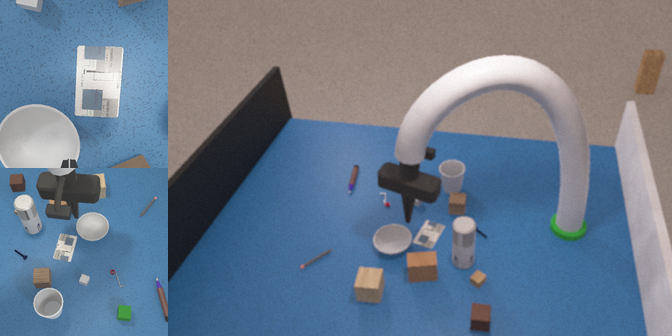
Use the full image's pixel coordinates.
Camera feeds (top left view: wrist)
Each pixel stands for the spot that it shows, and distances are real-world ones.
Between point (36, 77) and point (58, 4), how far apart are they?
0.088 m

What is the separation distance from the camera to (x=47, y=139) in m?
0.236

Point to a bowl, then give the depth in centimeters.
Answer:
(36, 143), 23.6 centimeters

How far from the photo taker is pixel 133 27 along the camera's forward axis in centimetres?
22.1

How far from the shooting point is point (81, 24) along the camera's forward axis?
22.0 cm

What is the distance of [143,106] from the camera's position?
9.23 inches

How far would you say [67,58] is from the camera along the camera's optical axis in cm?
22.5

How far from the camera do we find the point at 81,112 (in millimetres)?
234

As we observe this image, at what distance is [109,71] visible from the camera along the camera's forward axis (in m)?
0.227

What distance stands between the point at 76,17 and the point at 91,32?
0.080 feet

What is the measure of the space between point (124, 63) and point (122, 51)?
1.4 centimetres

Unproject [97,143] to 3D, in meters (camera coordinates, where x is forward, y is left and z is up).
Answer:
(0.241, -0.017, -0.076)

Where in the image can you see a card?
(98,81)

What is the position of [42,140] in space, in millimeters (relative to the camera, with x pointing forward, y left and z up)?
(236, 53, -72)

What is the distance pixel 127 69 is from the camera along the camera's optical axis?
22.8cm

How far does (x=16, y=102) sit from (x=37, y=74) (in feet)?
0.150
